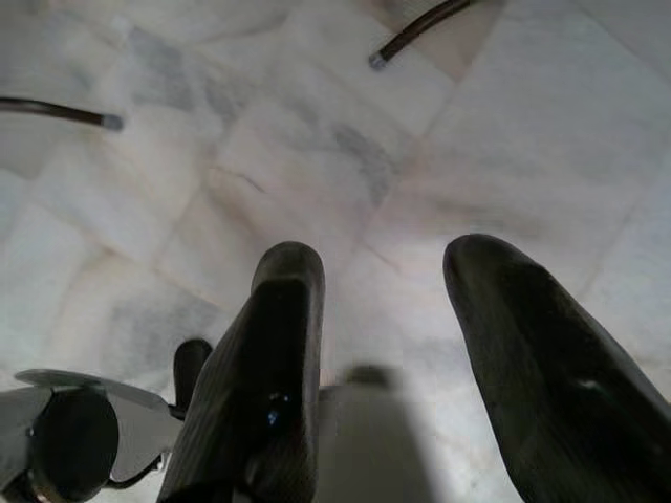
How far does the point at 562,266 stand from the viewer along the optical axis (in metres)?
0.629

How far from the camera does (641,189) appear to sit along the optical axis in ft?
2.083

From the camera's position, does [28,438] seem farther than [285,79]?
No

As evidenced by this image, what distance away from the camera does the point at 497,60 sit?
0.674 metres

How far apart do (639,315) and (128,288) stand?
76.4cm

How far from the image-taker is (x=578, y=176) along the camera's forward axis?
2.111 ft

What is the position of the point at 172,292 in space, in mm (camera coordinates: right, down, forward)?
(-252, 68, 657)

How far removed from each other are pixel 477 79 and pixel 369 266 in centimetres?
34.5

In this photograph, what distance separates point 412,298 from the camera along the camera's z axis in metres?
0.636

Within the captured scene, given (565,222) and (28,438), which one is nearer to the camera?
(28,438)

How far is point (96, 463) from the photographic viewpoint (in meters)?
0.334

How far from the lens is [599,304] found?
618 millimetres

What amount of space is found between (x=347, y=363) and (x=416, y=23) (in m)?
0.529

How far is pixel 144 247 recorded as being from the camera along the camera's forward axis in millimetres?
671

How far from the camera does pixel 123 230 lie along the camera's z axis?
26.70 inches

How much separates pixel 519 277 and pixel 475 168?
622mm

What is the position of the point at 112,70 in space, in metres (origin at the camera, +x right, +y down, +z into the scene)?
(-0.379, -0.304, 0.720)

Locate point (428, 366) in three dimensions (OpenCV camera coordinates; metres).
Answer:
(0.135, 0.170, 0.619)

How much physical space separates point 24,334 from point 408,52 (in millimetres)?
757

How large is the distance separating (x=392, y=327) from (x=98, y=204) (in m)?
0.510
